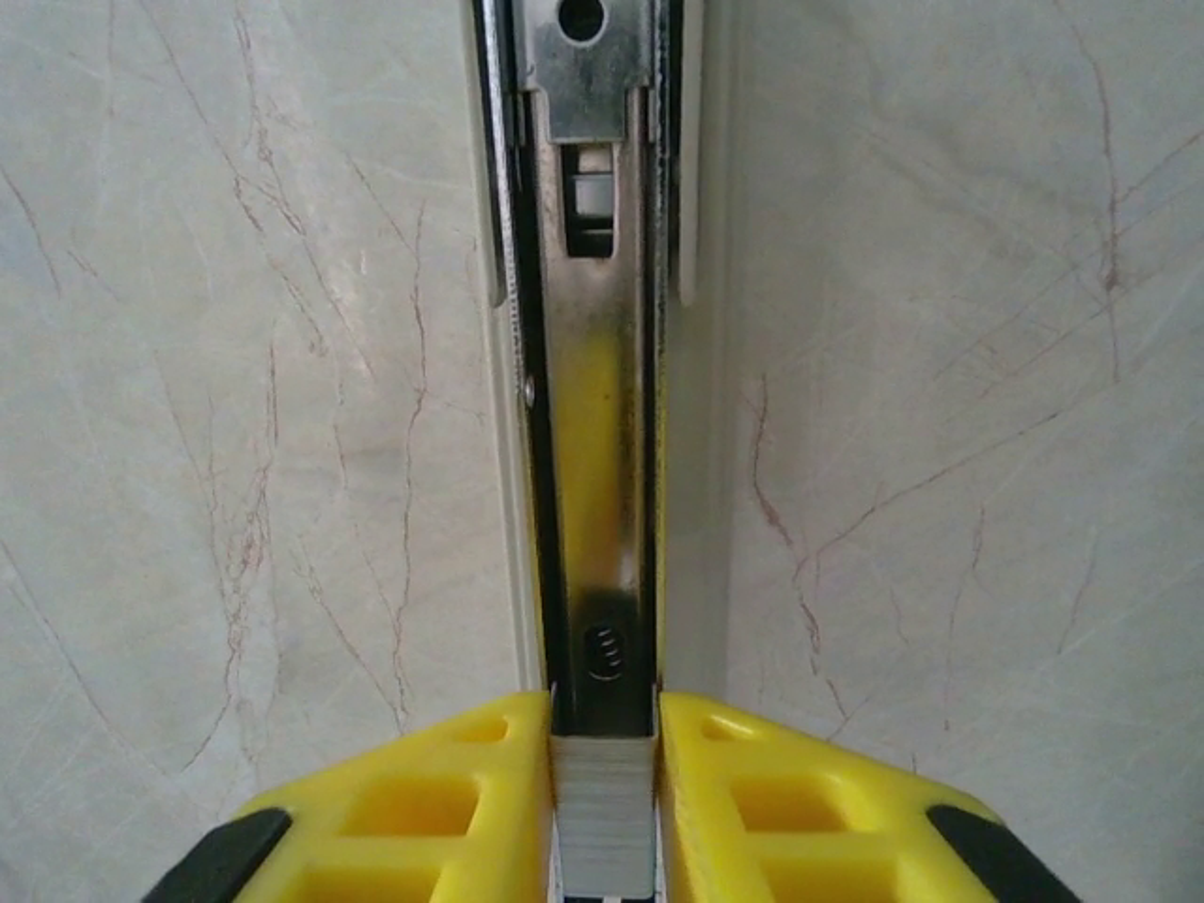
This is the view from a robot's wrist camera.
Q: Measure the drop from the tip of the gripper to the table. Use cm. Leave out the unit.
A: 3.5
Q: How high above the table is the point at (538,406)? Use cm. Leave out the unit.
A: 2.9
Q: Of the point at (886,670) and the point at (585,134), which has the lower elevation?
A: point at (886,670)
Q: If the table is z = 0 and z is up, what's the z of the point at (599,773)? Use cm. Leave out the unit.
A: 3.8
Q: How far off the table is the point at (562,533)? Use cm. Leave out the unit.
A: 3.0
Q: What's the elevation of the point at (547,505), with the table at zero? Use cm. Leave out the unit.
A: 3.0
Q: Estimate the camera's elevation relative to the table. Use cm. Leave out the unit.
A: 9.9
